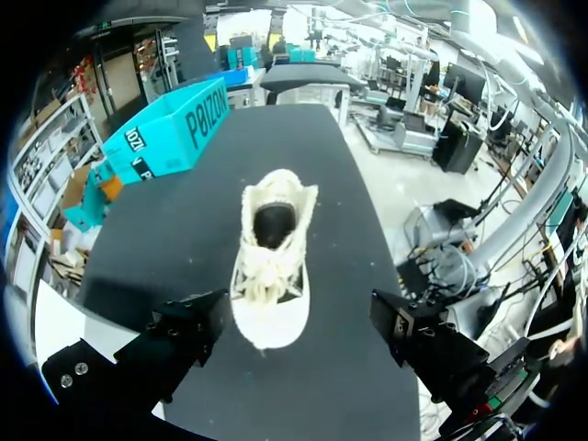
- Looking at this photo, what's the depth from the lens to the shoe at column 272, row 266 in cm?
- Around 18.5 cm.
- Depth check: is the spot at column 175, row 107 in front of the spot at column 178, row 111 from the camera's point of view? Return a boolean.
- false
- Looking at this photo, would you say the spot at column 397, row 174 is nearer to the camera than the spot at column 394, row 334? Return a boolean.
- false
